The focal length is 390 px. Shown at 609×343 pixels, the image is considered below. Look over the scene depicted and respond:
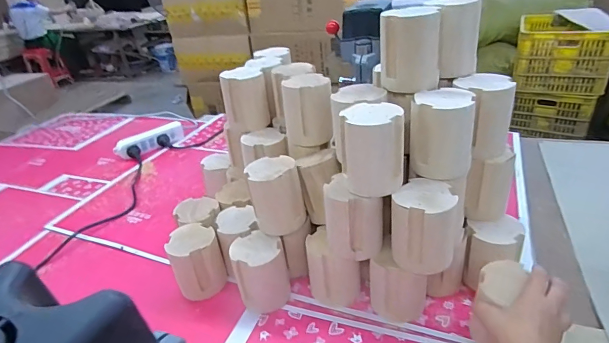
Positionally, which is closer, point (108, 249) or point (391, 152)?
point (391, 152)

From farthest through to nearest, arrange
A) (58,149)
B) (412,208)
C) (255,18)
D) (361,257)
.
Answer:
(255,18), (58,149), (361,257), (412,208)

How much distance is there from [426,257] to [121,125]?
119.9cm

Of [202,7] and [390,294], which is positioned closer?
[390,294]

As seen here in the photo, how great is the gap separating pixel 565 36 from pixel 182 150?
1839 millimetres

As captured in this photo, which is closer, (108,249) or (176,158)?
(108,249)

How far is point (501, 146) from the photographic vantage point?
552 millimetres

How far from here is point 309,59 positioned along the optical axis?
1.931 metres

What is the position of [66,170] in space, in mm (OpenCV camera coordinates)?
(-666, -3, 1084)

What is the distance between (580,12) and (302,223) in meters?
2.341

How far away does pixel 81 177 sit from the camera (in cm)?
103.7

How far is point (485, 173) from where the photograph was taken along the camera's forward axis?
21.47 inches

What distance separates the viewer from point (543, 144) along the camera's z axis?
0.994 meters

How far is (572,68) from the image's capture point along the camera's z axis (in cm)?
185.6

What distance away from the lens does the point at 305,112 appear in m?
0.617

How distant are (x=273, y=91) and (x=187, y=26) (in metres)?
1.542

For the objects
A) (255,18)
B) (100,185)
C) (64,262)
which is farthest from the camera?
(255,18)

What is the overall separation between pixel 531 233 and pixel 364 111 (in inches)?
17.56

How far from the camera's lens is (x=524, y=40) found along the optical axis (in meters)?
1.987

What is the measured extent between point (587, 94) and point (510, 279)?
1.842 metres

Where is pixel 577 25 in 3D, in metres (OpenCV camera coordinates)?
(1.477, -0.791, 2.093)

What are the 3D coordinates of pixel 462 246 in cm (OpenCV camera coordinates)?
(22.7, 10.8, 55.4)

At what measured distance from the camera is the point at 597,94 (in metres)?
1.840
